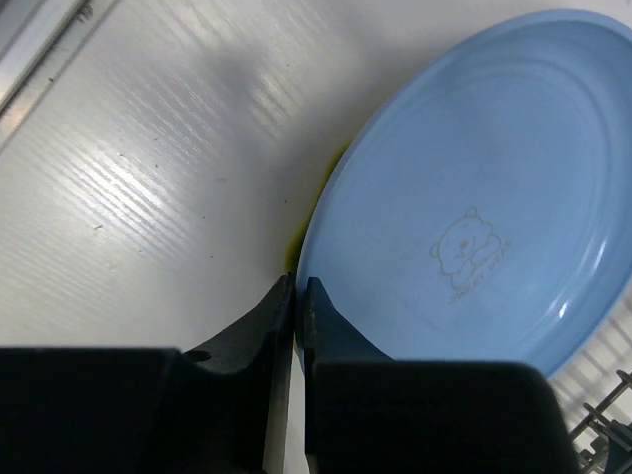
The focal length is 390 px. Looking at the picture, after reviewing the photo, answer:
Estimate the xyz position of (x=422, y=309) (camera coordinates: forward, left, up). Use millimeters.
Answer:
(186, -51, -35)

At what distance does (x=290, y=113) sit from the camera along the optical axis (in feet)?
0.574

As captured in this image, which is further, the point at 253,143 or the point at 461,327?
the point at 461,327

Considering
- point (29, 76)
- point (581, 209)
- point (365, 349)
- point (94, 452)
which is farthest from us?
point (581, 209)

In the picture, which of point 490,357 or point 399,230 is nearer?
point 399,230

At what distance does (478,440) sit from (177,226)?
17.2cm

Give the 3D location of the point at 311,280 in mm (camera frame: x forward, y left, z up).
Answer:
(136, 2, -15)

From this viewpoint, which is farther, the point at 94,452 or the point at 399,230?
the point at 399,230

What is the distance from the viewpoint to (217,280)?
0.196m

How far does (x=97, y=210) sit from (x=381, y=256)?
0.413 feet

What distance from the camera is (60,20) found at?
0.480 ft

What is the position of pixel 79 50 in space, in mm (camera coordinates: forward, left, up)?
(150, 92, 72)

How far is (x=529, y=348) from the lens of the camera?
21.6cm

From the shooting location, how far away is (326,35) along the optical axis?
0.166 m

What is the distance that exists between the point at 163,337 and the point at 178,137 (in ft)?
0.335

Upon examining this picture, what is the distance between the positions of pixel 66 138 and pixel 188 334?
108mm

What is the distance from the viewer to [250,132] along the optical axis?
17.4 cm

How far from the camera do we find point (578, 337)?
8.43 inches

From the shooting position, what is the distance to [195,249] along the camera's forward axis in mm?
188

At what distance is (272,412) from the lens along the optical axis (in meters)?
0.065

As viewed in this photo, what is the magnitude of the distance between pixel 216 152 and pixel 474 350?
16.5 cm

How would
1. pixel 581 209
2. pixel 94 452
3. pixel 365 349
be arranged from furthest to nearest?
pixel 581 209
pixel 365 349
pixel 94 452

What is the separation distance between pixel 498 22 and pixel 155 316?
0.216 meters
